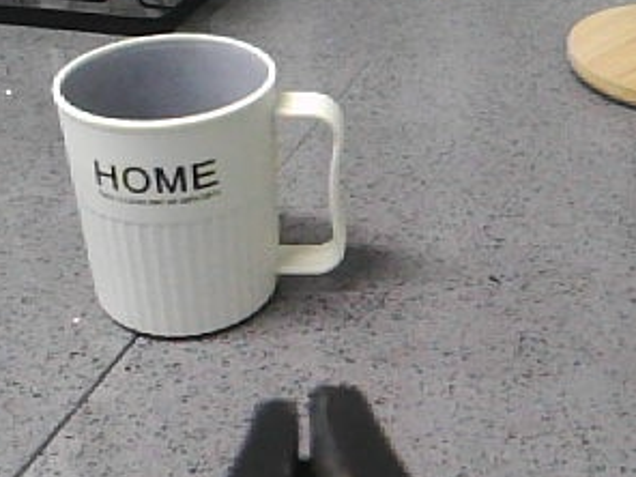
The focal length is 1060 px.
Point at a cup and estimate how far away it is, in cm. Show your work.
Pixel: (172, 252)
Endpoints: (182, 34), (242, 318)
Size in pixels = sqrt((242 - 182)**2 + (318 - 34)**2) = 290 px
Physical size ~ 11.5 cm
Depth = focal length * physical size / size in pixels = 1060 * 11.5 / 290 = 42.0 cm
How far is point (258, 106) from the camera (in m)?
0.376
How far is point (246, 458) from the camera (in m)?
0.097
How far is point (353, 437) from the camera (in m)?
0.101
